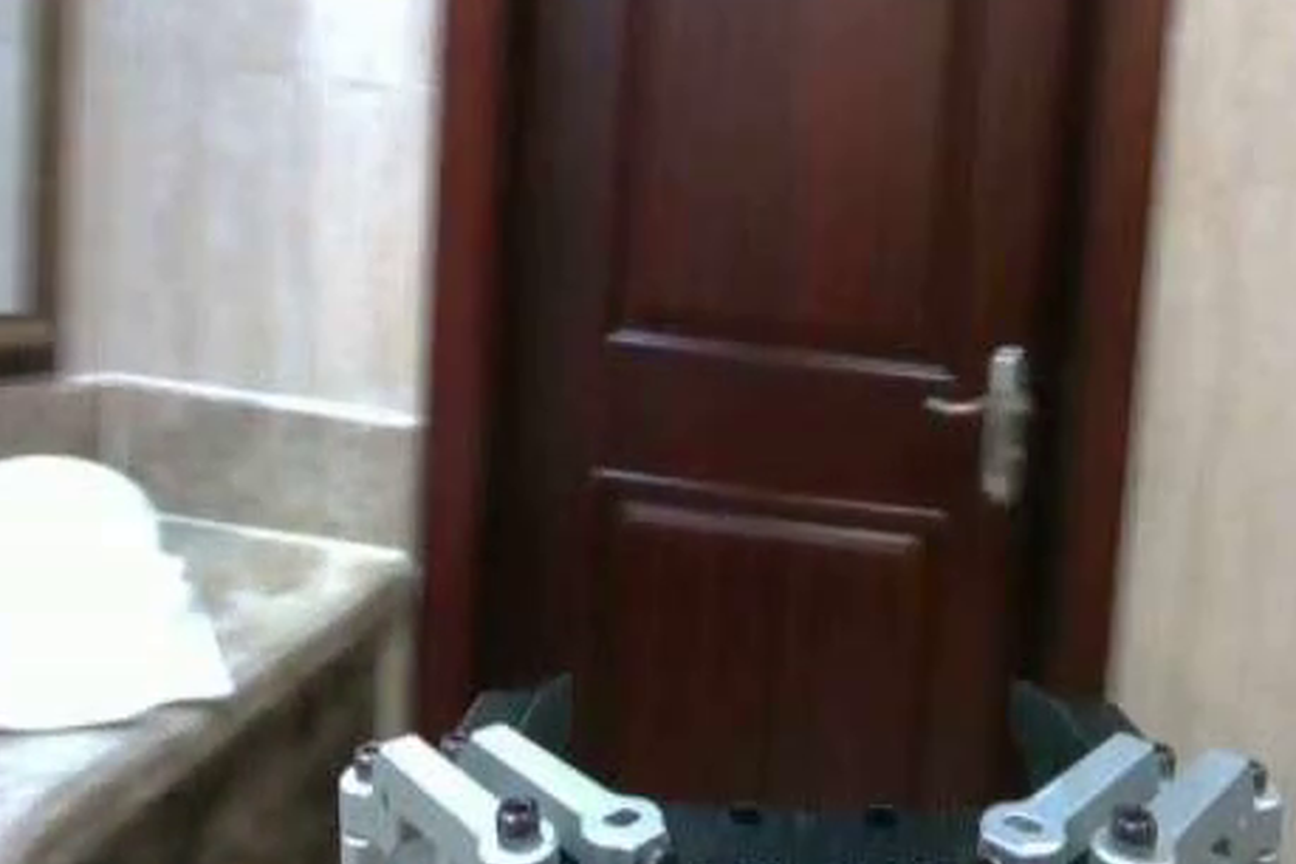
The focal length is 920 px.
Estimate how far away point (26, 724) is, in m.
0.596
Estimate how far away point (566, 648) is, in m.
1.146
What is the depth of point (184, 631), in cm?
75.4
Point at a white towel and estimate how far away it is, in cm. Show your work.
Location: (9, 597)
Opposite edges: (18, 458), (32, 729)
Size in the image = √((32 − 18)² + (729 − 458)²) = 271 px
Real size ≈ 19.4 cm
Distance from the camera = focal length × real size ÷ size in the image = 920 × 19.4 ÷ 271 = 65.9 cm
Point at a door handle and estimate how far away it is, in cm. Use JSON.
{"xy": [1006, 402], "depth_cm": 110.1}
